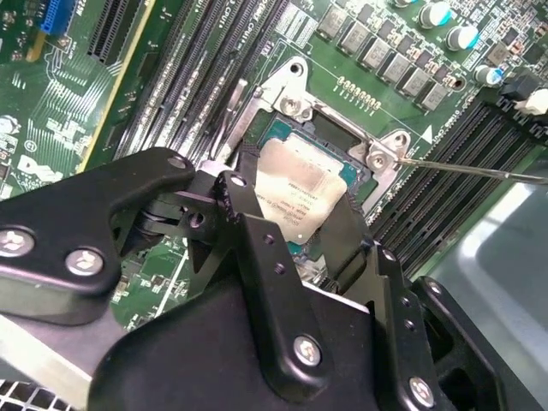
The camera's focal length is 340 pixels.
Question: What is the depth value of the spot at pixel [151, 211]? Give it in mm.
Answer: about 102 millimeters

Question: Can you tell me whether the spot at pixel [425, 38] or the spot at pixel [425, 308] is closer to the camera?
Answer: the spot at pixel [425, 308]

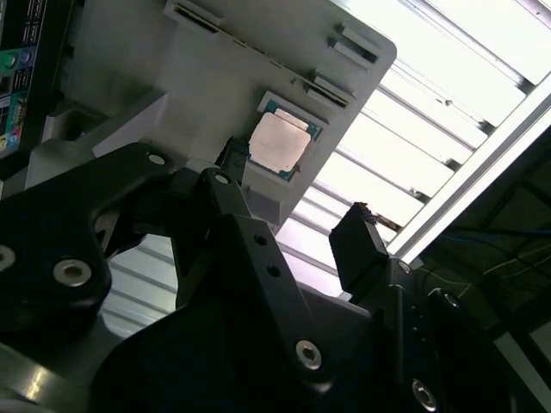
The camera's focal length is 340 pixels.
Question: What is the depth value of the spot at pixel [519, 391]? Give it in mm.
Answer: about 87 millimeters

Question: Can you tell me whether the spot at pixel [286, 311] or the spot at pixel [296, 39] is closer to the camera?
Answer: the spot at pixel [286, 311]

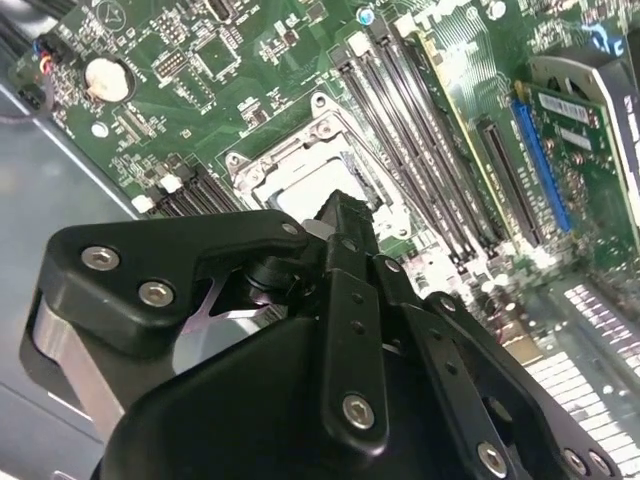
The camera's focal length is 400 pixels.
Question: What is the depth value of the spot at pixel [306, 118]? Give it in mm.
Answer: about 209 millimeters

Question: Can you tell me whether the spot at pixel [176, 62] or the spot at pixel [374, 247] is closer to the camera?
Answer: the spot at pixel [374, 247]

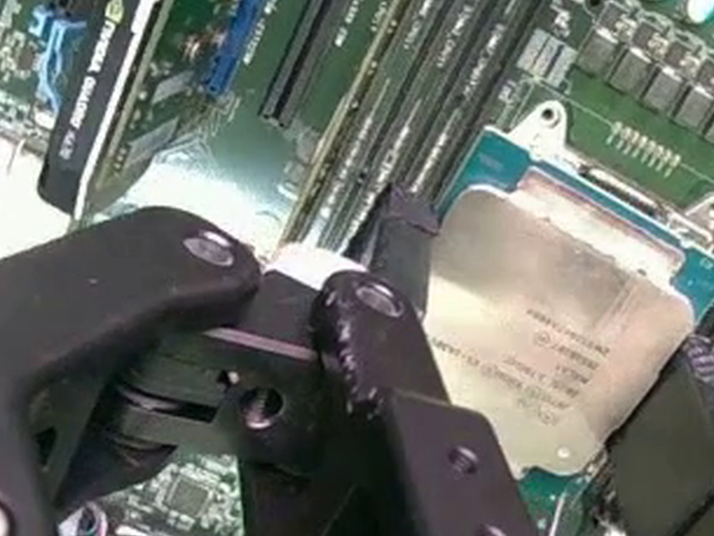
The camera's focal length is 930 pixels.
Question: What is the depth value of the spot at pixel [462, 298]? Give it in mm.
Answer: about 143 millimeters

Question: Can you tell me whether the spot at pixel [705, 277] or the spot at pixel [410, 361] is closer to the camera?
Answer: the spot at pixel [410, 361]

